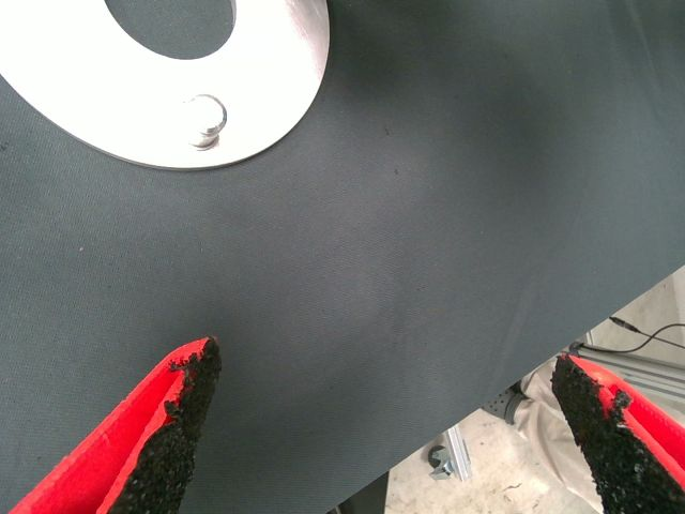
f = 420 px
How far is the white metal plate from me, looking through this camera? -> 14.3 cm
